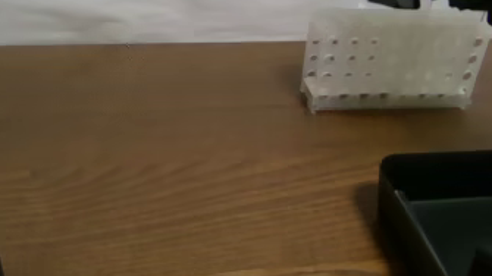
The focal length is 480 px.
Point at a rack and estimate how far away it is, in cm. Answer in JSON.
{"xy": [395, 71], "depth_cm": 49.2}
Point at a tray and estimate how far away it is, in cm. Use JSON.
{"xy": [417, 231], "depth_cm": 30.1}
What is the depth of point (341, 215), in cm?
36.6
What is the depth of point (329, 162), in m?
0.425
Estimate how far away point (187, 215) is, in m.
0.361
